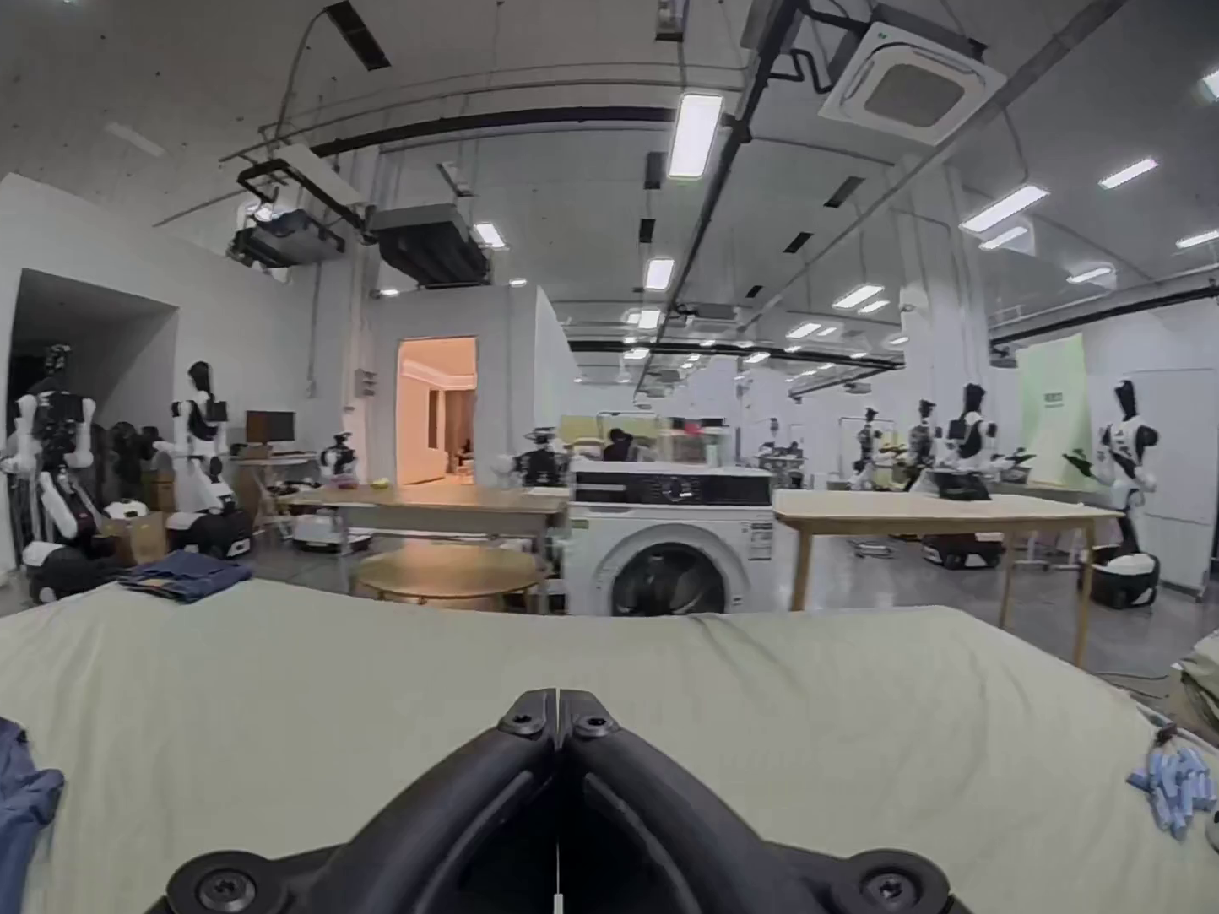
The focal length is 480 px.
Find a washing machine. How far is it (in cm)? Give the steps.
Position in the image: (659, 536)
Edges: (566, 538), (773, 538)
Size in pixels = 773 - 566 = 207 px
Real size ≈ 58.8 cm
Depth = focal length · real size / size in pixels = 480 · 58.8 / 207 = 136.3 cm
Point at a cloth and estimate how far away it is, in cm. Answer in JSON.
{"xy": [186, 576], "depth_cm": 85.5}
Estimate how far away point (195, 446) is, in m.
3.026
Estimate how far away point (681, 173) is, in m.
3.691
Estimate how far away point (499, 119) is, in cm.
325.2
